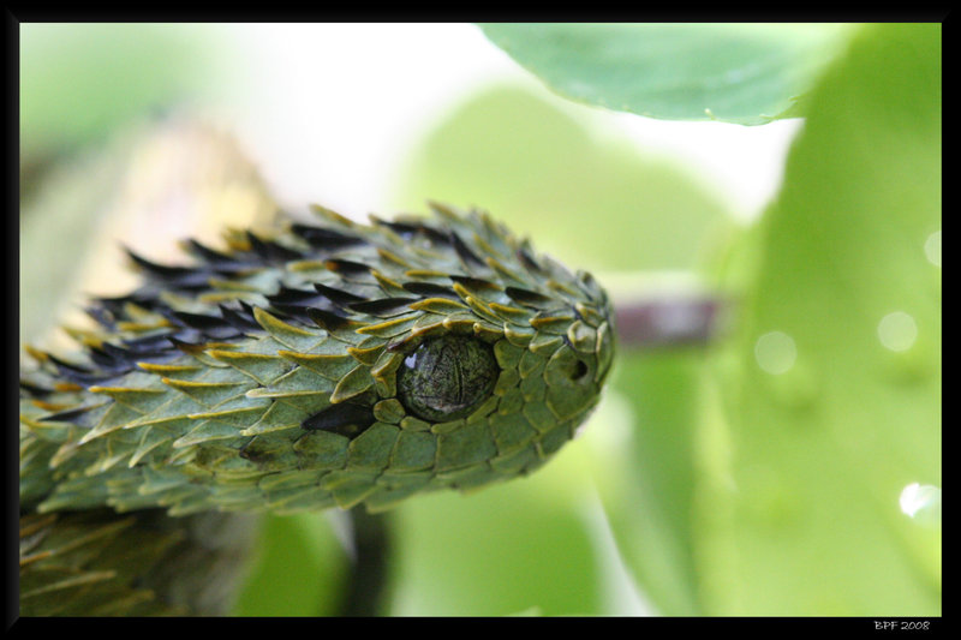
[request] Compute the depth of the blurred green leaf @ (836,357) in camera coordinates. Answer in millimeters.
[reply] approx. 59 mm
